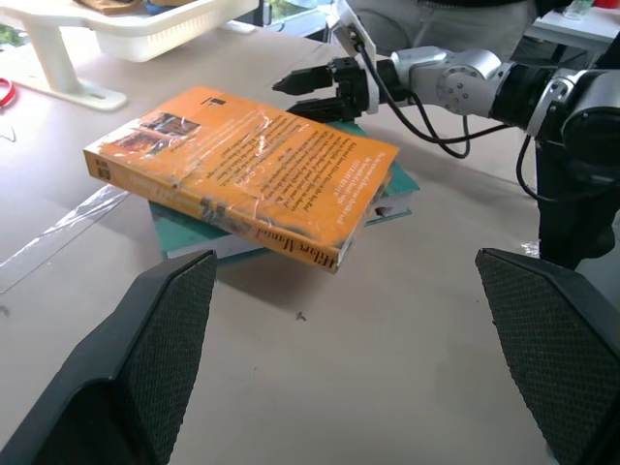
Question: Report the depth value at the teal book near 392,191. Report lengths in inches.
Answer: Around 13.9 inches

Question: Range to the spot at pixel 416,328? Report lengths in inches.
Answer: Around 11.1 inches

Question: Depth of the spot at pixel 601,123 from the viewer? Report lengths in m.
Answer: Around 0.308 meters

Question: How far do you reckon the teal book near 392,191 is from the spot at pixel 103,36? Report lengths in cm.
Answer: Around 38.2 centimeters

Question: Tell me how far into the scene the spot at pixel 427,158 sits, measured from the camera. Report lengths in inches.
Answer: Around 17.8 inches

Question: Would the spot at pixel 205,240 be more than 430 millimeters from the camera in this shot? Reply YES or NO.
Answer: NO

